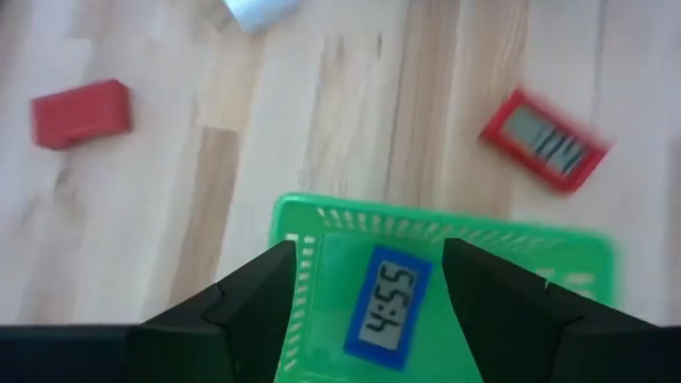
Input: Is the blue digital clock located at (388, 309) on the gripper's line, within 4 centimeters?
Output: no
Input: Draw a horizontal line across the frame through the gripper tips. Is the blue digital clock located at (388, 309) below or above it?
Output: below
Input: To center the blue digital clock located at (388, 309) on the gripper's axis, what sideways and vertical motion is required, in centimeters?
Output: right 1.7 centimeters, then down 8.1 centimeters
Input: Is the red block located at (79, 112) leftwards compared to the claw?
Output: yes
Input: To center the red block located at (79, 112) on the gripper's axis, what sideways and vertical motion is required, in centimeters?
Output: left 19.5 centimeters, then up 2.8 centimeters
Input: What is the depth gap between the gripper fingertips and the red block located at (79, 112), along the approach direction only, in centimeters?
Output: approx. 14.6 centimeters
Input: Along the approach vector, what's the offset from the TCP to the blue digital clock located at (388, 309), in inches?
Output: approx. 3.0 inches
